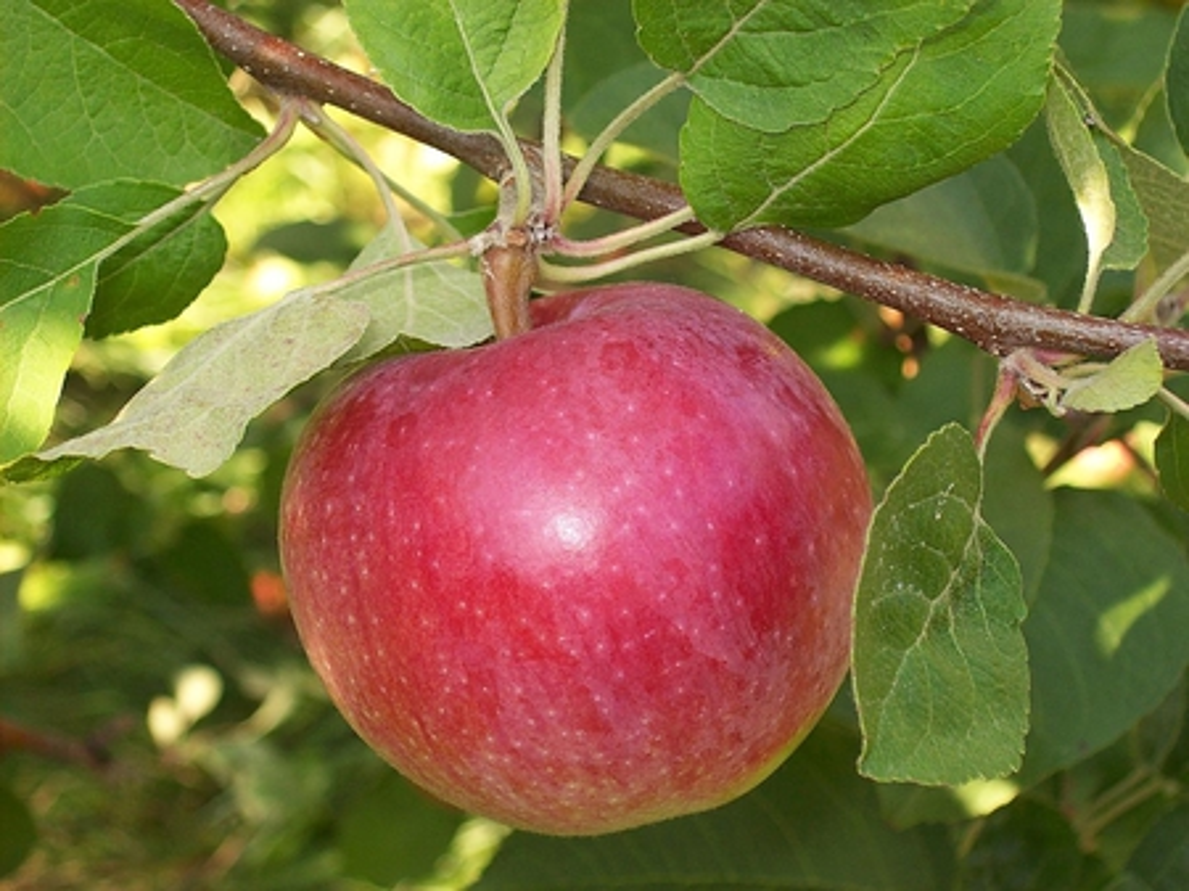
Q: How broad is the apple stem @ (508, 284)? Give it in centimetres.
A: 0.7 cm
Q: Estimate the distance from the camera to the red apple. Give it in centimetres.
A: 28.4 cm
Q: Width of the green leaf @ (939, 627) please. Give it in centimetres.
A: 2.1 cm
Q: Sanity check: how long is the green leaf @ (939, 627) really? Give it in centimetres.
A: 4.4 cm
Q: What's the red apple's width? Give it in centimetres.
A: 7.6 cm
Q: From this vantage point, how far off is the apple stem @ (508, 284)? Give it in centimetres.
A: 31.2 cm
